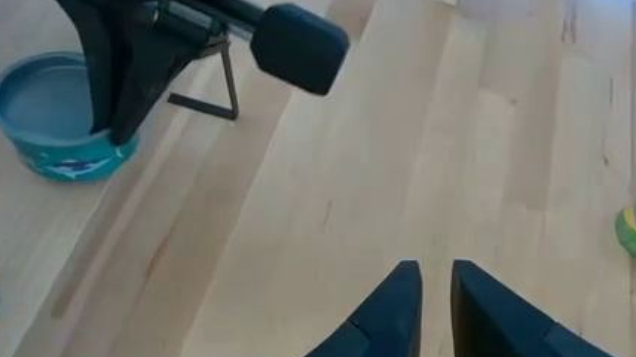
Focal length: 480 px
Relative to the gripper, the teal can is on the left.
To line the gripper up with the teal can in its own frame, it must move 0.6cm up.
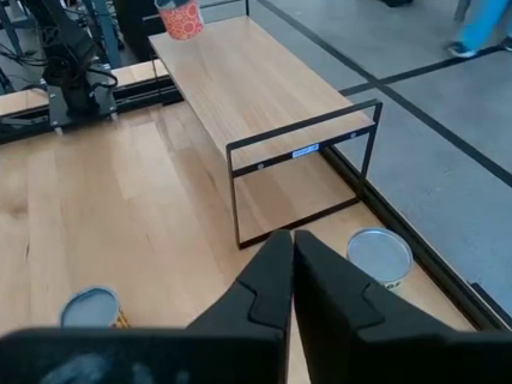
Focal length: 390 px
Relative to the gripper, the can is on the right.
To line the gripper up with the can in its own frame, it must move 16.6cm down.
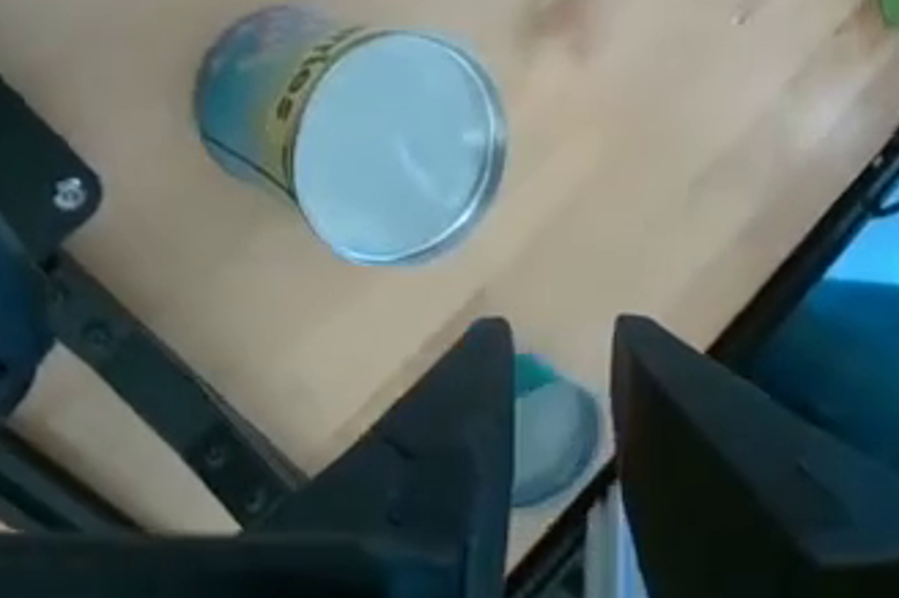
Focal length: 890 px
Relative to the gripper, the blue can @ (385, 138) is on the left.
